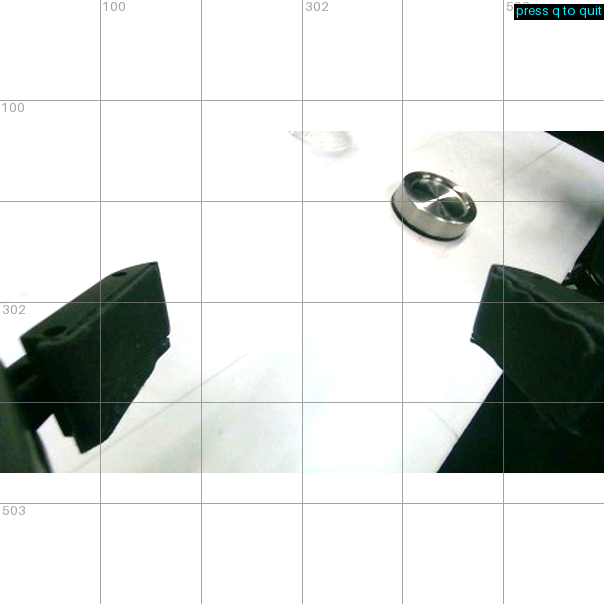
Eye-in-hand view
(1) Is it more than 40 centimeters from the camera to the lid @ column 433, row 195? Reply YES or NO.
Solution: NO
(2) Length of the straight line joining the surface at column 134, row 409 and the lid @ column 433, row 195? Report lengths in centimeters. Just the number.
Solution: 27.6
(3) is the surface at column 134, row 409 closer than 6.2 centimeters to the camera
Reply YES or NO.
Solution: NO
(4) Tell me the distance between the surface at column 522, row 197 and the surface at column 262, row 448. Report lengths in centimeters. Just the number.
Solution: 39.2
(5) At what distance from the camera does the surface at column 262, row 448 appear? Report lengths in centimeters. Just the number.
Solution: 14.4
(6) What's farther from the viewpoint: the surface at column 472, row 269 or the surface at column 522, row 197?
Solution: surface at column 522, row 197
